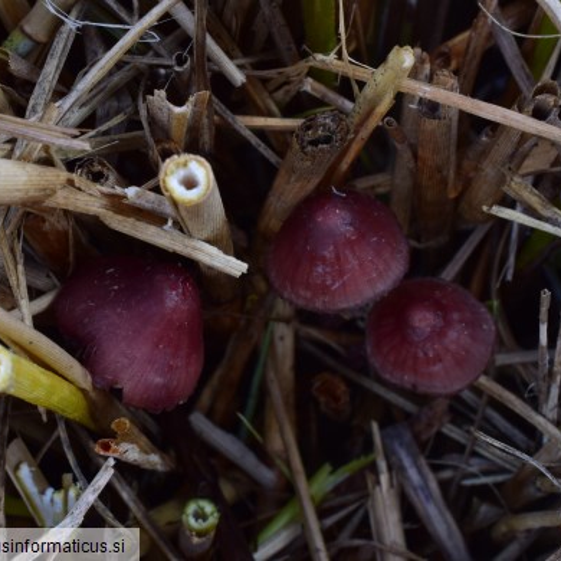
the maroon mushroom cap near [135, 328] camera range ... 183 mm.
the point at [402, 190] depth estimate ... 210 mm.
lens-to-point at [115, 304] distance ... 186 mm.
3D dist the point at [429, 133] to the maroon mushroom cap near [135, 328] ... 53 mm.
